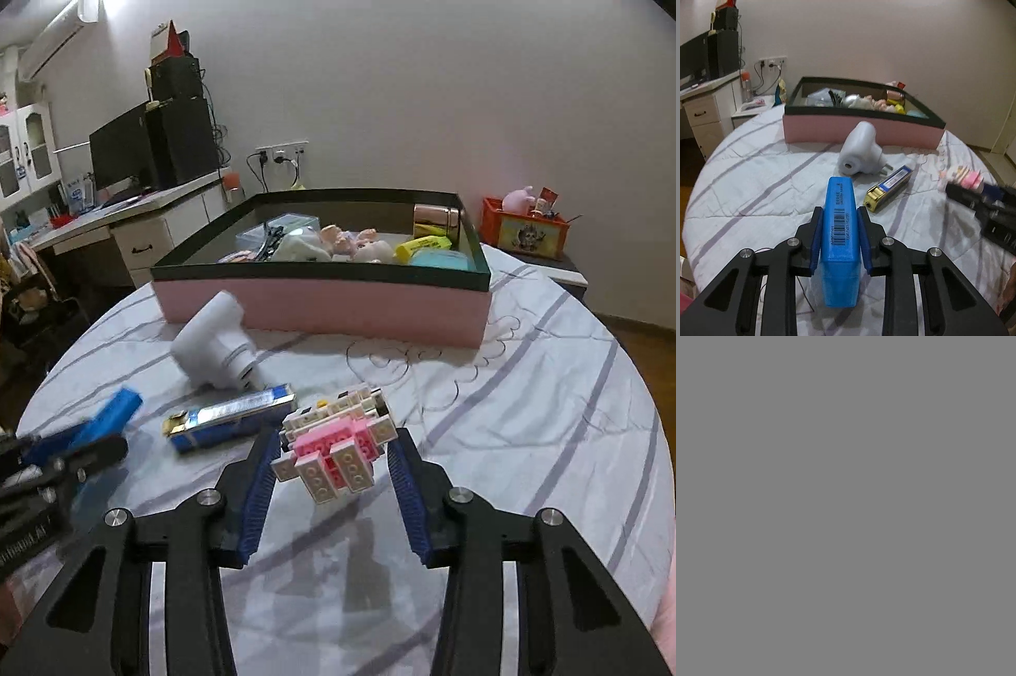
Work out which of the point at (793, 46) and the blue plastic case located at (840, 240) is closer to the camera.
The blue plastic case located at (840, 240).
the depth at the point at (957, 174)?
14.3 cm.
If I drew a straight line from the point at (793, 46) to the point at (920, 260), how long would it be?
140.3 cm.
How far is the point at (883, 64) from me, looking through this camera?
114.7 cm.
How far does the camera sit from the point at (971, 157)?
28.1 cm.
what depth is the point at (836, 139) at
23.8 cm.
